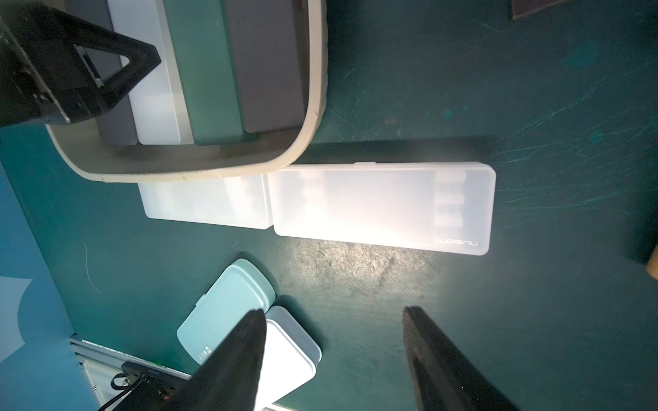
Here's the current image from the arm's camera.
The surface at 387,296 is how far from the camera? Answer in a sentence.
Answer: The depth of the surface at 387,296 is 24.6 cm.
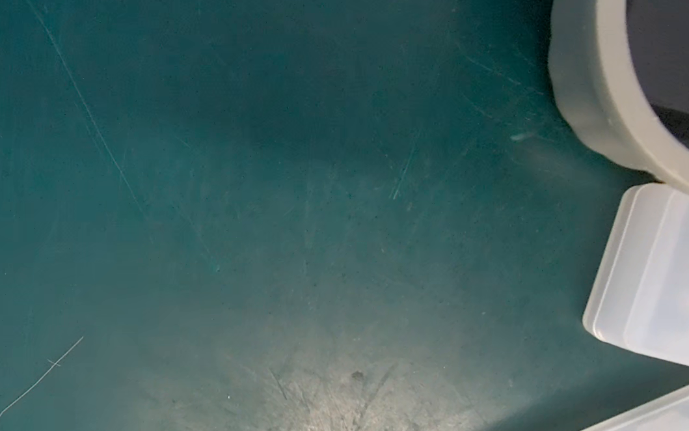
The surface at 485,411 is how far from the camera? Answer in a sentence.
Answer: The depth of the surface at 485,411 is 21.9 cm.
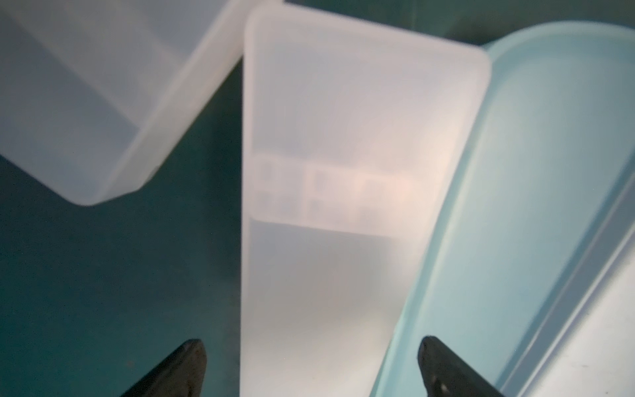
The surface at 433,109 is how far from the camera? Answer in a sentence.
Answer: The depth of the surface at 433,109 is 7.2 cm.
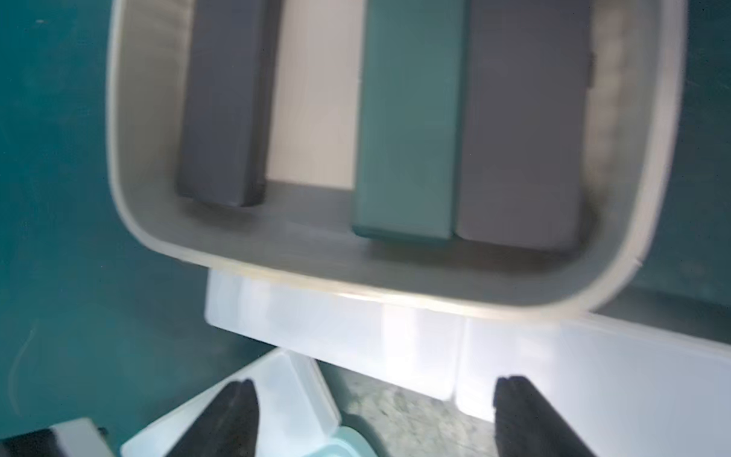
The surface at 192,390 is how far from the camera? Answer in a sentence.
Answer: The depth of the surface at 192,390 is 36.4 cm.
